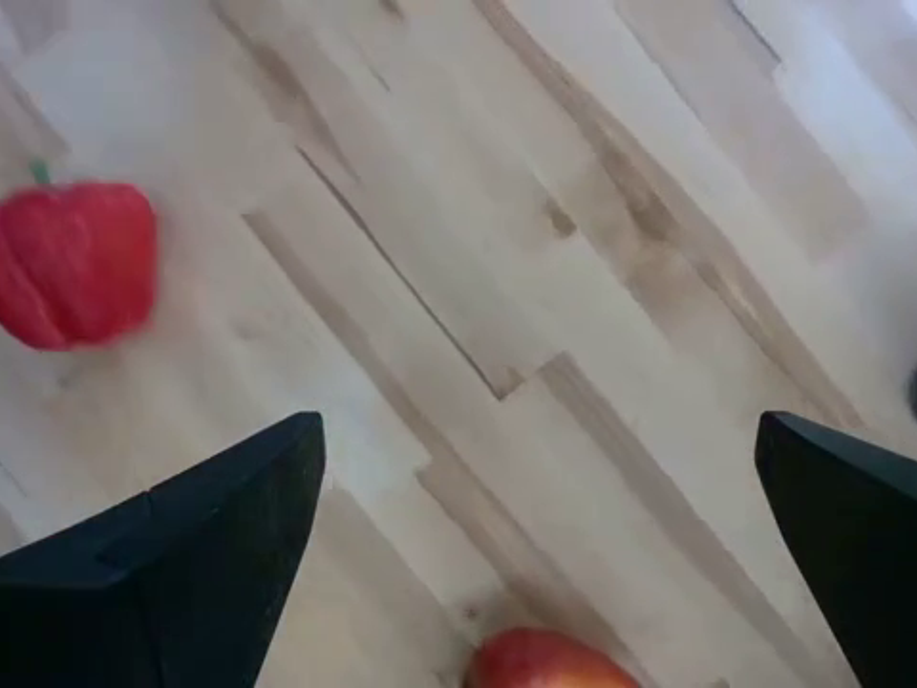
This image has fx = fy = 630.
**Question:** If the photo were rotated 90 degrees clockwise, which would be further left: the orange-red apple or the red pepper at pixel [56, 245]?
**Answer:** the orange-red apple

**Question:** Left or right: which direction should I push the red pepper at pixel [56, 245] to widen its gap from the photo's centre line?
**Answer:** left

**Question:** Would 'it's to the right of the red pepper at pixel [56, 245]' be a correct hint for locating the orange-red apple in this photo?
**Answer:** yes

